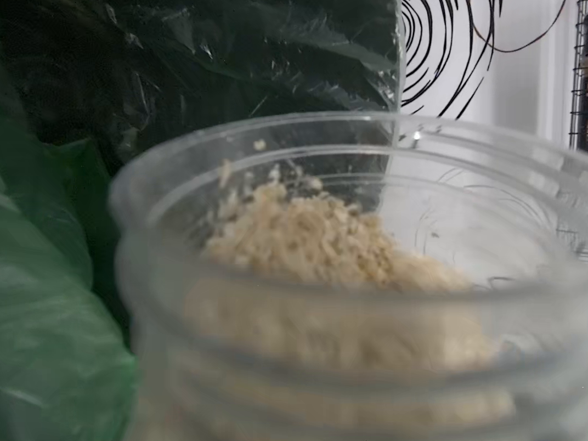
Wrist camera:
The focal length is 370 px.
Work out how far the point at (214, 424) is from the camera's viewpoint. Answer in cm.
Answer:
8.3 cm
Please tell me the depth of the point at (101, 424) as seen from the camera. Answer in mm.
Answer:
90 mm
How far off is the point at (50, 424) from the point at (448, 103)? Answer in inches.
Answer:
19.1 in
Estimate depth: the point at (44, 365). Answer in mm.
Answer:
90 mm
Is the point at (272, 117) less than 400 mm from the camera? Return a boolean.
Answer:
True
